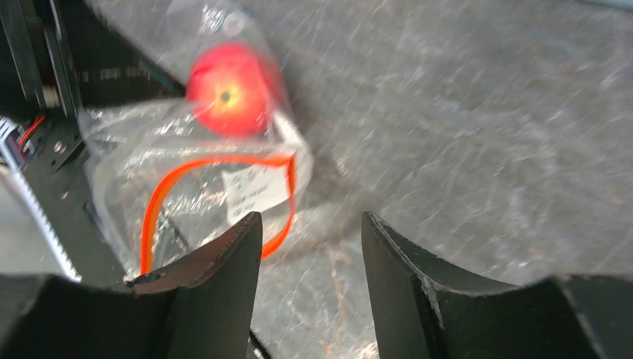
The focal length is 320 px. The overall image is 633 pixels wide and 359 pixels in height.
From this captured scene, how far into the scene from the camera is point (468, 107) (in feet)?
0.83

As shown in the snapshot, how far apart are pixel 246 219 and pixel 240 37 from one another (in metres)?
0.26

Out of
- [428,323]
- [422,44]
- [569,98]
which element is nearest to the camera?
[428,323]

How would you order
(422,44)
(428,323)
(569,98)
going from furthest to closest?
(422,44) → (569,98) → (428,323)

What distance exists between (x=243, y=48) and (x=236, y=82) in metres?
0.03

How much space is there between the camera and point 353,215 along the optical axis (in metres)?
0.27

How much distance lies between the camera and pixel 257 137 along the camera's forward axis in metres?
0.25

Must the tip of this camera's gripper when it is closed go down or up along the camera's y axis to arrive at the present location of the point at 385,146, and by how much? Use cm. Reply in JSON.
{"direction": "up", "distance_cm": 4.5}

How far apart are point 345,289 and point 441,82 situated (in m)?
0.18

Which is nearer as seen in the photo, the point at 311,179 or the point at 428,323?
the point at 428,323

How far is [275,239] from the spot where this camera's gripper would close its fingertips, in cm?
13.8

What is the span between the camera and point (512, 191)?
0.23 meters

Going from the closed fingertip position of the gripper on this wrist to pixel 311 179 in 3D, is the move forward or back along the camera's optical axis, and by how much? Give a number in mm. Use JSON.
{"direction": "forward", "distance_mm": 132}

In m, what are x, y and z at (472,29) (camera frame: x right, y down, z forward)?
(0.129, -0.124, 0.262)

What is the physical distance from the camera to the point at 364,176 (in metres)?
0.27

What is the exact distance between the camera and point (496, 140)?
0.24m

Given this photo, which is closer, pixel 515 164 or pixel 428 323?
pixel 428 323

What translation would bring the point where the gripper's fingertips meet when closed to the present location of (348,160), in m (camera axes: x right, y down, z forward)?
(0.030, -0.034, 0.125)

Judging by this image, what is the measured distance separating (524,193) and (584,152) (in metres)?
0.05

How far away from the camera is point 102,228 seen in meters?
0.33

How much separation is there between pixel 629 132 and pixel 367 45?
0.20 metres

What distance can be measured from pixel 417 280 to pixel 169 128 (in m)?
0.24

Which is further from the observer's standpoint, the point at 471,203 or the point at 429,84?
the point at 429,84

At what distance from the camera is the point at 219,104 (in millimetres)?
237

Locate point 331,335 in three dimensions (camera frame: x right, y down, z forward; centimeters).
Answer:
(1.3, 12.3, 25.6)

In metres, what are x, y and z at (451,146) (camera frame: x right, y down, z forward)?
(0.108, -0.027, 0.253)

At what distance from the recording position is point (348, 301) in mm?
256
